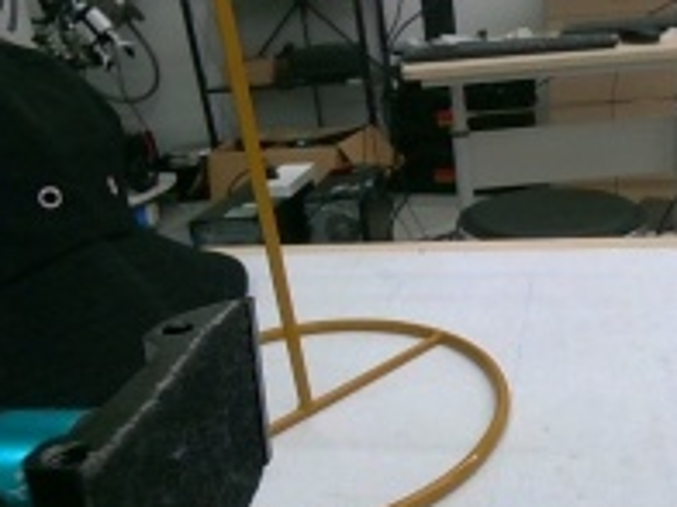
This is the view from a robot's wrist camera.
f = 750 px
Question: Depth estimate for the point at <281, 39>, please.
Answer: 345 cm

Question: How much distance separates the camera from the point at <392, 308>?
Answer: 39 cm

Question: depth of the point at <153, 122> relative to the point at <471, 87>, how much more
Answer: 84 cm

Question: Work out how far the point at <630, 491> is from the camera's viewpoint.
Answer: 22 cm

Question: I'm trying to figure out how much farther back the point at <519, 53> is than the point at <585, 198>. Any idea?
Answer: 22 cm

